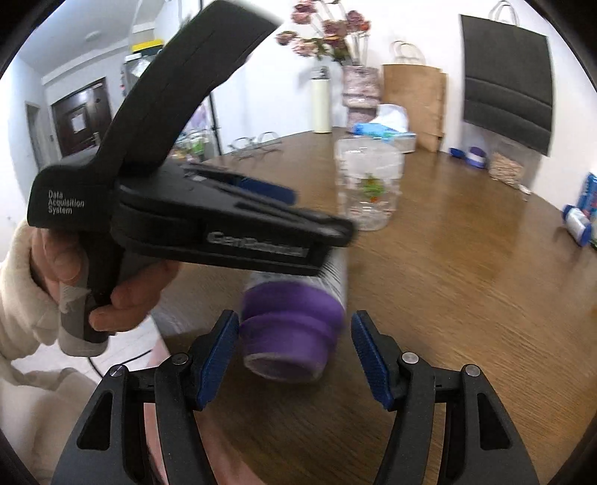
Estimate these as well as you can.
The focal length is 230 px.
what depth is the spot at x=318, y=429 at
Reply in plain English. -> Seen from the camera, the spot at x=318, y=429 lies at a depth of 10.6 cm.
Where along the depth axis is the spot at x=465, y=118, counting from the camera? Reply in plain English. -> The distance between the camera and the spot at x=465, y=118 comes out to 37.8 cm.
Give me the range from the camera to the spot at x=466, y=368. Reply in plain English. -> In camera coordinates, the spot at x=466, y=368 has a depth of 6.0 cm.
